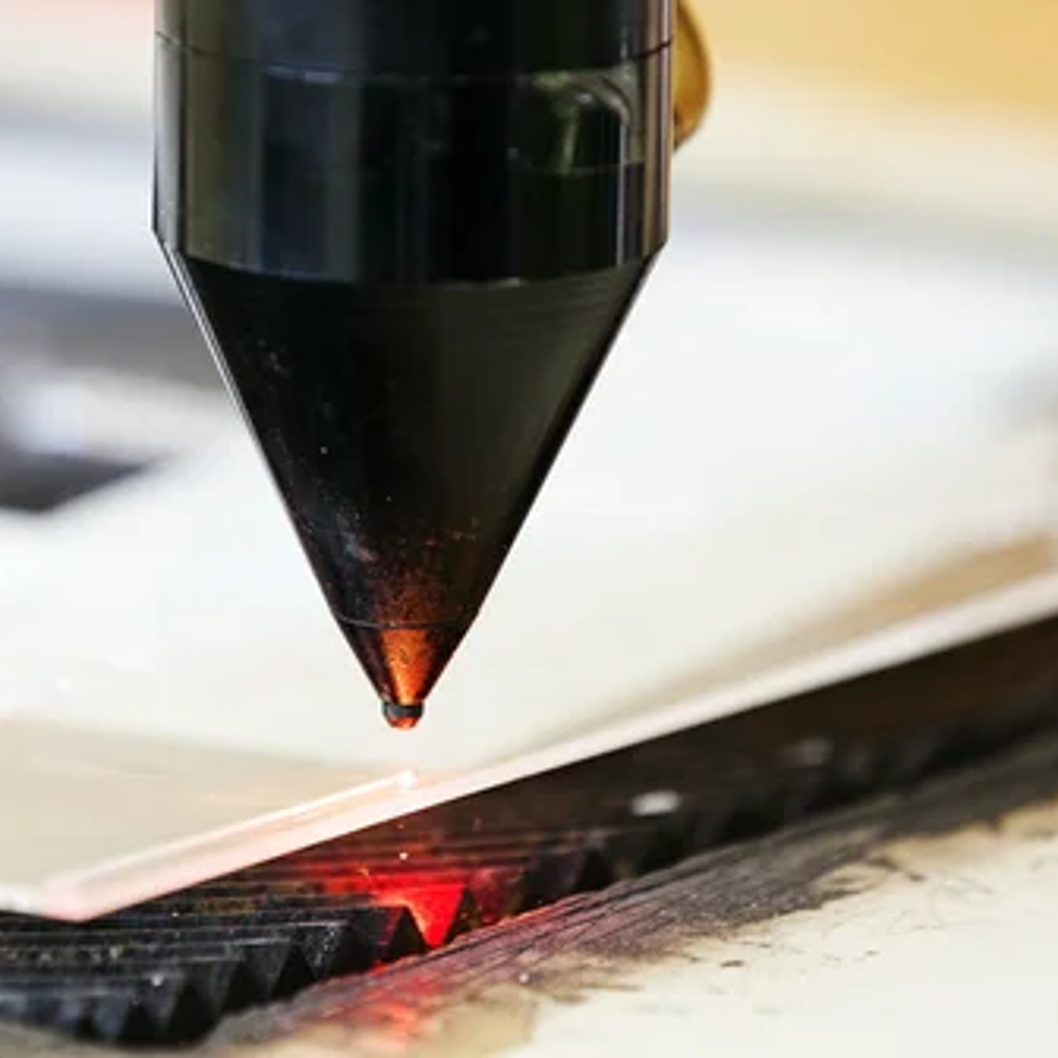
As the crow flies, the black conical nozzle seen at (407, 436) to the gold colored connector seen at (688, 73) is 4 cm.
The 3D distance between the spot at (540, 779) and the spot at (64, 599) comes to 5 cm.
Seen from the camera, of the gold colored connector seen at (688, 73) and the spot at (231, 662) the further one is the spot at (231, 662).
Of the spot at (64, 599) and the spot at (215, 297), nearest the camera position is the spot at (215, 297).
